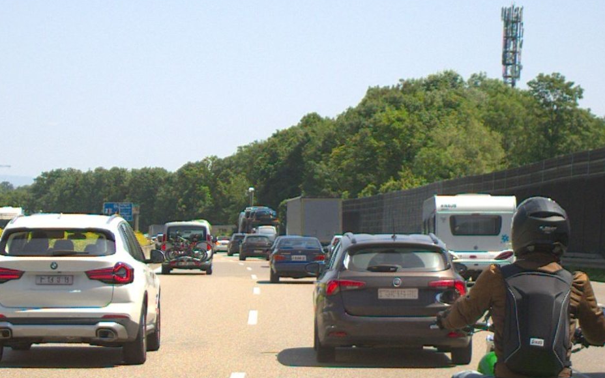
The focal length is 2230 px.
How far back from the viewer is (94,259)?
76.5 feet

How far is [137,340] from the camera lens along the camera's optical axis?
76.9ft

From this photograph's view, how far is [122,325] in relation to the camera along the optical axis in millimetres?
23247

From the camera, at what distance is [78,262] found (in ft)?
76.5

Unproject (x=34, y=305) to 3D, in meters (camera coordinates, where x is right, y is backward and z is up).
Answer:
(-2.81, -23.34, -1.21)

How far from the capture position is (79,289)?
23126mm

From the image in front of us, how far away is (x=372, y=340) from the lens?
24031mm

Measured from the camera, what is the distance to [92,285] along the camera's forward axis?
23274 millimetres

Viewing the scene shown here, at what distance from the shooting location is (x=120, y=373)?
23490mm

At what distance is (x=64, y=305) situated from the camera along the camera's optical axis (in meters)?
23.3

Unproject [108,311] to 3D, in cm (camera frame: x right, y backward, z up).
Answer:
(-203, -2335, -128)
